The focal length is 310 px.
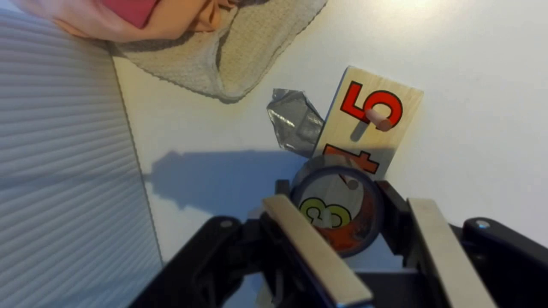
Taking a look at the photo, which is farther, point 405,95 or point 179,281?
point 405,95

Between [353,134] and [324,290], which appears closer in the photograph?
[324,290]

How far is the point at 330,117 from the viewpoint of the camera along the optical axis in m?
0.229

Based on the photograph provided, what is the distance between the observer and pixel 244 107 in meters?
0.244

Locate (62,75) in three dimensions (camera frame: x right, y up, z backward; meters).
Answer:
(-0.136, 0.052, -0.202)

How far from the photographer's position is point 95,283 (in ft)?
0.684

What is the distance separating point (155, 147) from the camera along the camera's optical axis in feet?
0.866

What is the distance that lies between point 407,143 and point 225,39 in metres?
0.155

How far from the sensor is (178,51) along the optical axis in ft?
0.758

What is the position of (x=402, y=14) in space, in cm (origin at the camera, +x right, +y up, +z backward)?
(8.6, 9.6, -21.3)

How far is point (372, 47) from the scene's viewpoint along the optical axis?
22.1 cm

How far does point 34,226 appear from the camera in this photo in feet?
0.561

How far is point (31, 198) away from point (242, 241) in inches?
5.31

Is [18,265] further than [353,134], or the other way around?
[353,134]

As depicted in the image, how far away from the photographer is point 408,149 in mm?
232

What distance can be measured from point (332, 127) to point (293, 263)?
0.151 metres

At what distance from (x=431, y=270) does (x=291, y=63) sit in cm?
17.7
